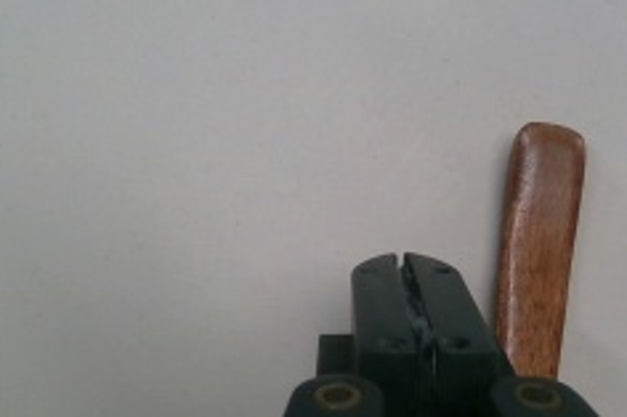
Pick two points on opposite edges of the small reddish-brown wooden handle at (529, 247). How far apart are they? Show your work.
Physical size ≈ 1.6 cm
Endpoints: (500, 244), (571, 253)
Size in pixels = √((571 − 500)² + (253 − 244)²) = 72 px
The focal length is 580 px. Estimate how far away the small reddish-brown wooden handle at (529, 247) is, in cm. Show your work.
Distance = focal length × physical size ÷ size in pixels = 580 × 1.6 ÷ 72 = 12.9 cm
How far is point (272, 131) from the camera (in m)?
0.146
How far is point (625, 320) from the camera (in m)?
0.124
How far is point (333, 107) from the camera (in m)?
0.147
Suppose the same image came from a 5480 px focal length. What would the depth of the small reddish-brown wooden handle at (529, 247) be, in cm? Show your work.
Distance = focal length × physical size ÷ size in pixels = 5480 × 1.6 ÷ 72 = 121.8 cm
